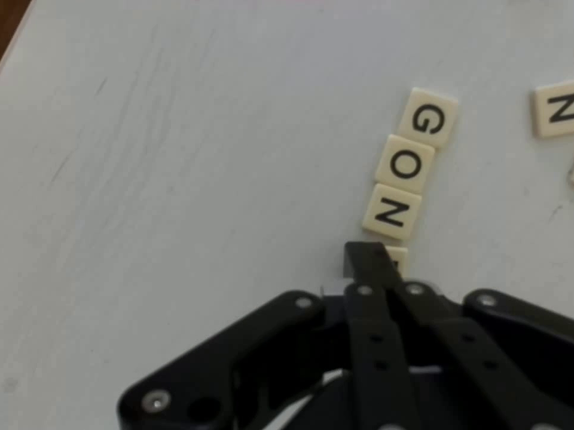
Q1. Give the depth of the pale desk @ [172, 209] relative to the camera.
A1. 0.18 meters

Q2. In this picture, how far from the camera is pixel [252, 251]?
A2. 0.18 meters

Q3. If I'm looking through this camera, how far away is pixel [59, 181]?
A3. 0.18 meters

